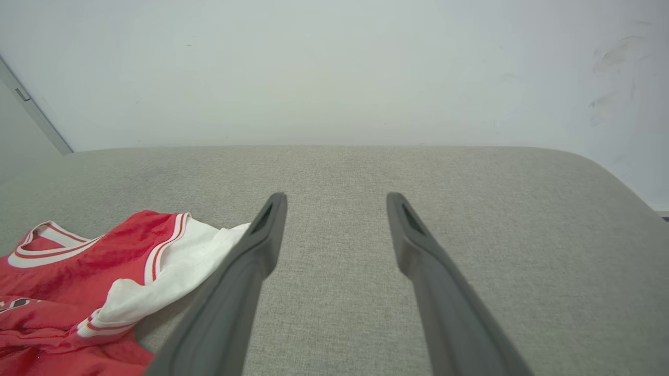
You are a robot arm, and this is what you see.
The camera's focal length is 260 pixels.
Prompt: Tell me the distance from the viewpoint to the point at (241,104). Answer in a sentence.
Response: The image puts the point at (241,104) at a depth of 0.590m.

Prompt: Relative to the camera, is the point at (455,186) nearer than the point at (282,148)? Reply YES or NO.
Response: YES

Prompt: Is the point at (78,337) nearer to the camera than the point at (313,104), or the other way round? Answer in a sentence.
Response: Between the point at (313,104) and the point at (78,337), the one more in the foreground is the point at (78,337).

Prompt: Which sits closer to the camera, the point at (583,237) or the point at (451,77), in this frame? Answer in a sentence.
Response: Of the point at (583,237) and the point at (451,77), nearest the camera position is the point at (583,237).

